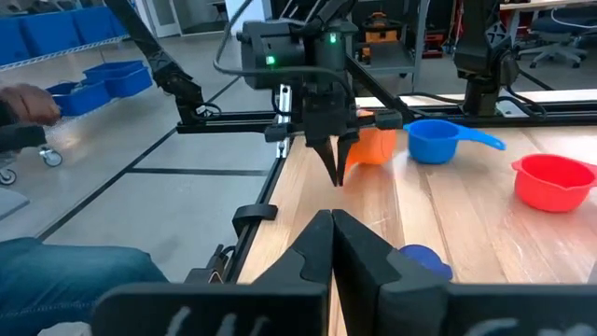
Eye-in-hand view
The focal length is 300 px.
Lateral offset, tool tip to the blue cup seen at (436, 135)?
Options: right 21 cm | left 21 cm
right 21 cm
Does the red measuring cup seen at (556, 178) lie closer than 67 cm to the tips of the claw?
Options: Yes | No
Yes
How much further along its pointing direction must the tool tip go to reach the level of the blue cup seen at (436, 135)?
Options: 10 cm | 38 cm | 19 cm
38 cm
